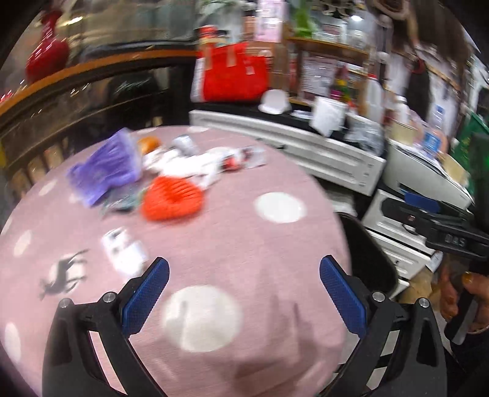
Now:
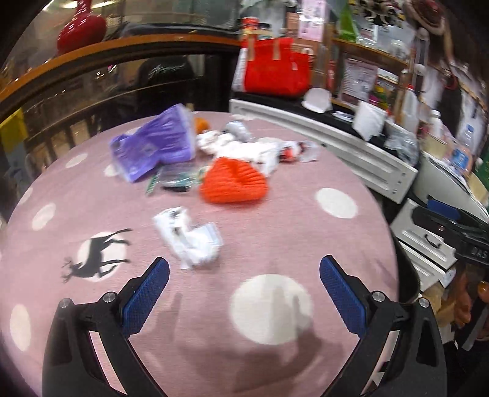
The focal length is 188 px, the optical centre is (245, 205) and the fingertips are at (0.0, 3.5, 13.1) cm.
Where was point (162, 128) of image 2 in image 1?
[108, 155]
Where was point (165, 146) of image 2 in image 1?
[113, 171]
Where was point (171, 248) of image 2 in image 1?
[113, 266]
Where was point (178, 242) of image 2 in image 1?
[116, 260]
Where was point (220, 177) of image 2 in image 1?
[154, 197]
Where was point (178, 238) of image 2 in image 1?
[117, 257]
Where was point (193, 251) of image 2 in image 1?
[125, 268]
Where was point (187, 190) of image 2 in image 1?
[133, 210]
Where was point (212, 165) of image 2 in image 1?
[151, 185]
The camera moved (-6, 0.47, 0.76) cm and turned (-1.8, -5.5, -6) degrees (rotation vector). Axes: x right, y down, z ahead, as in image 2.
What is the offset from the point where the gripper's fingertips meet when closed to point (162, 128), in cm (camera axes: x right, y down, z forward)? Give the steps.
Match in image 1: (108, 155)
Lens distortion: too large to triangulate
Depth by eye ≈ 23.6 cm
Right of the camera ≈ -12.0 cm
Down from the camera ≈ -11.0 cm
From the fingertips = (right, down, depth) - fingertips = (-12.0, -11.0, 23.6) - (0.0, 3.5, 13.1) = (-12.0, -14.5, 10.5) cm
Between the fingers? no
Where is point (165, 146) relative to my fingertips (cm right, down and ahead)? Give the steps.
Match in image 1: (113, 171)
Lens distortion: too large to triangulate
Depth by eye ≈ 24.7 cm
Right of the camera ≈ -11.6 cm
Down from the camera ≈ -8.5 cm
From the fingertips = (right, down, depth) - fingertips = (-11.6, -8.5, 24.7) - (0.0, 3.5, 13.1) = (-11.6, -12.0, 11.6) cm
Between the fingers? no
